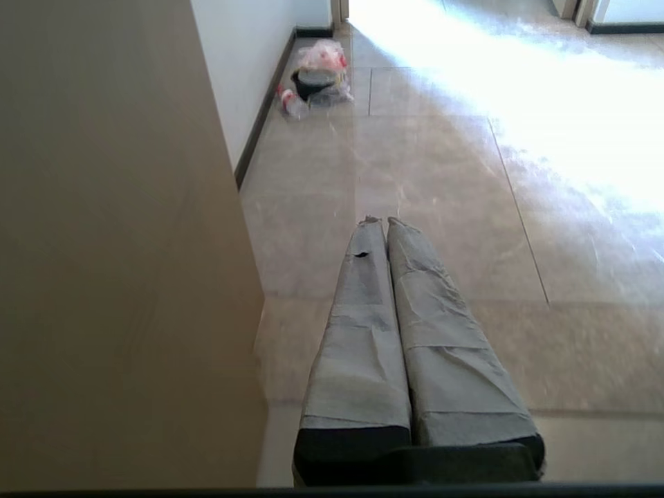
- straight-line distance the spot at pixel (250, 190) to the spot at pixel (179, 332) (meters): 0.88
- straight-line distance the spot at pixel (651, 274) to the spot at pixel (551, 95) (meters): 0.89
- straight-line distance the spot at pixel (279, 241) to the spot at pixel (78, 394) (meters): 0.84
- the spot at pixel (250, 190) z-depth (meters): 1.29
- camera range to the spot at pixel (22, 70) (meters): 0.25
